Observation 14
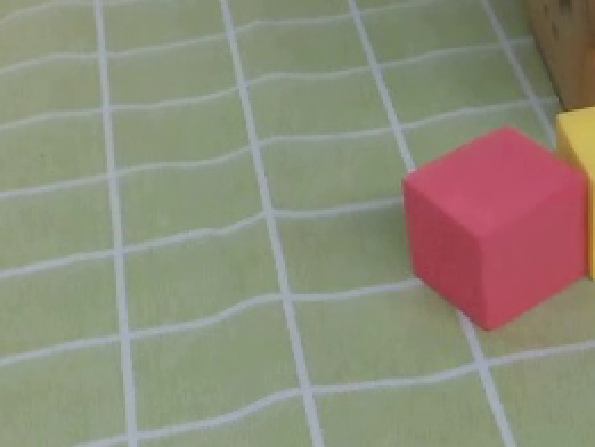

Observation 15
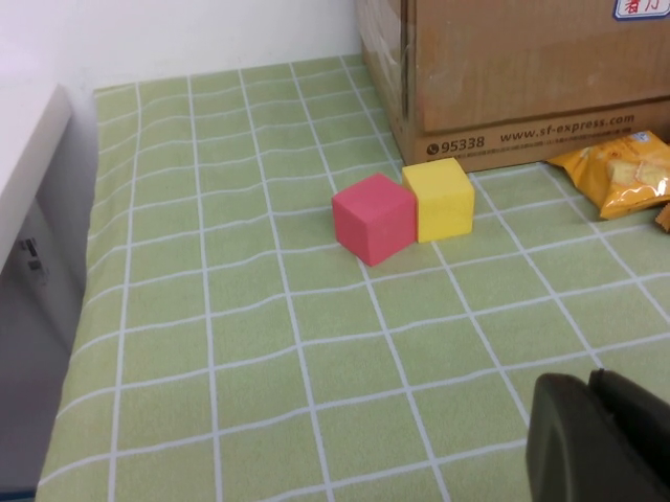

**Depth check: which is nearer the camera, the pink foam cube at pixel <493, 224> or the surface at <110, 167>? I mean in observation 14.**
The pink foam cube at pixel <493, 224>

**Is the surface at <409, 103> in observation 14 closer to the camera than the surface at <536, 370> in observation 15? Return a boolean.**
False

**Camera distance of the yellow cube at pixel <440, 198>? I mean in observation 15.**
Approx. 38.7 cm

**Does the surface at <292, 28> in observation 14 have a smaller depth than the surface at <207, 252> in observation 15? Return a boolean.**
False

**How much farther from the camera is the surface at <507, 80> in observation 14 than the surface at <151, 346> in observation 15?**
13.4 cm

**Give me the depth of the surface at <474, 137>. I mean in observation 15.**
Approx. 43.3 cm

